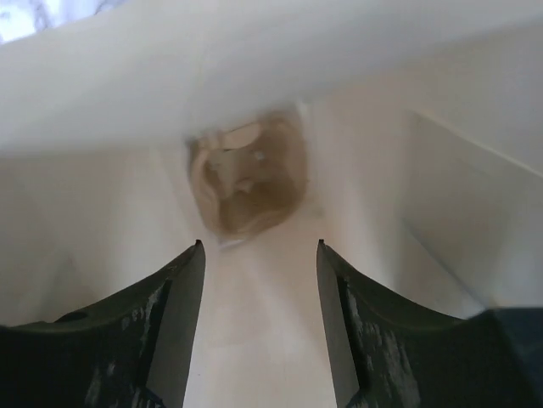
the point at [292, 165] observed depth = 329 millimetres
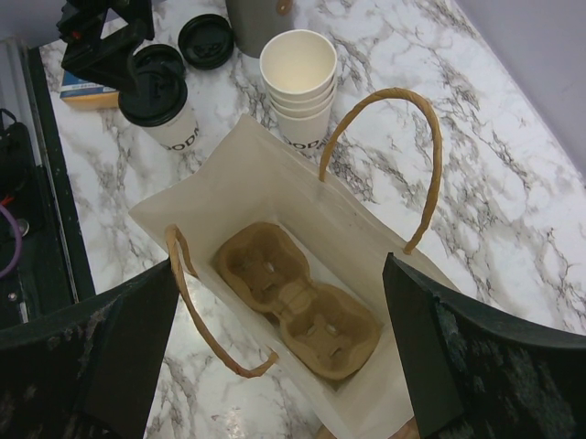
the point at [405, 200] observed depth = 519 millimetres
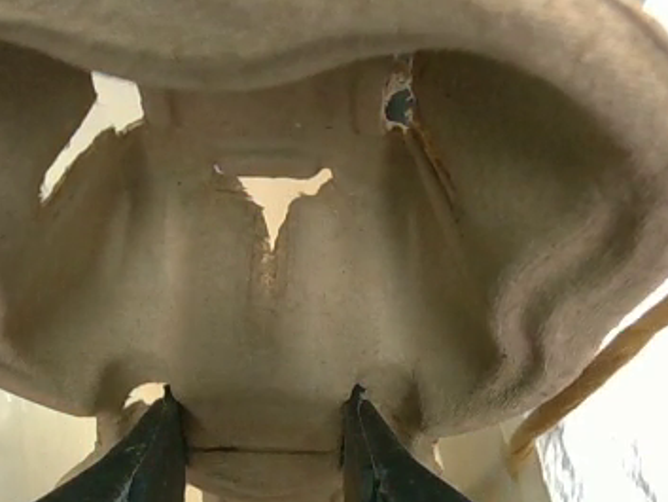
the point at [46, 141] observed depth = 111 millimetres
